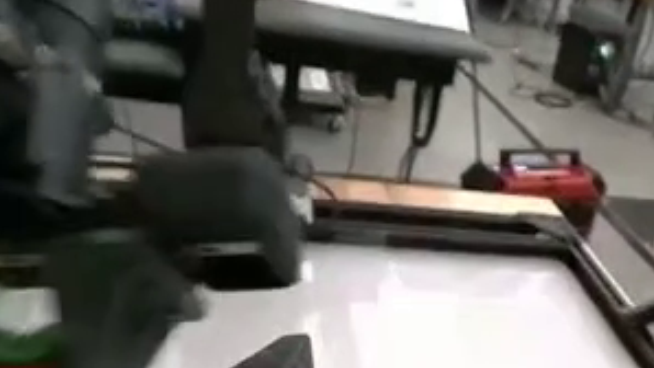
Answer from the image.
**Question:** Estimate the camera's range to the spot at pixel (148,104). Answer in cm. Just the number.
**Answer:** 106.5

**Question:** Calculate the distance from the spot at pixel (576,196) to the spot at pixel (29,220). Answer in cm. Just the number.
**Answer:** 244.4

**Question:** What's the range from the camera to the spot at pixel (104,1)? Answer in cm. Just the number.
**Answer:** 23.3

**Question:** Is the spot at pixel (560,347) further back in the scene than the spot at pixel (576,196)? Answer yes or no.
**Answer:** no

